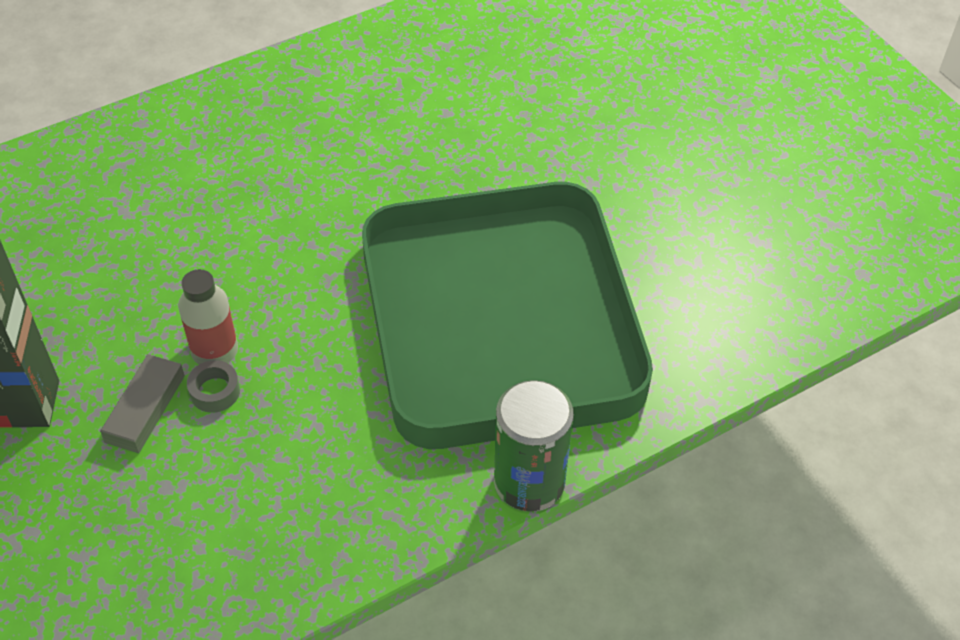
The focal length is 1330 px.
How wide is the can at (532, 445), so I know how far to open the claw (m)? Digits only.
=> 0.06
Let me know the length of the block at (142, 403). [m] Digits only.
=> 0.10
Is the breadth of the block at (142, 403) smaller than 0.02 meters? Reply YES or NO.
=> NO
Guess how far the block at (142, 403) is from the lens. [m] Digits only.
=> 1.26
